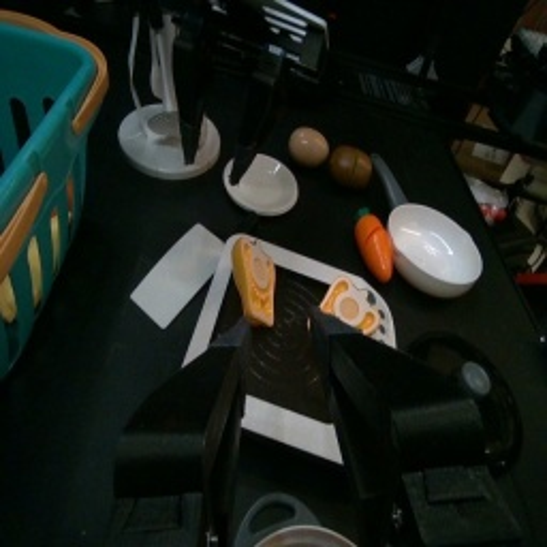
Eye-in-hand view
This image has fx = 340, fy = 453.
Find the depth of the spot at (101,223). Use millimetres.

384 millimetres

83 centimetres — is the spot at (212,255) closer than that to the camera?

yes

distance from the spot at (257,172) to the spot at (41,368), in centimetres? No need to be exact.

32 centimetres

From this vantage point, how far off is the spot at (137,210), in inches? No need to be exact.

16 inches

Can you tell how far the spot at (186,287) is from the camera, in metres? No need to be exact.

0.36 metres

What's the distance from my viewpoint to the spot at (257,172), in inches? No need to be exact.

19 inches

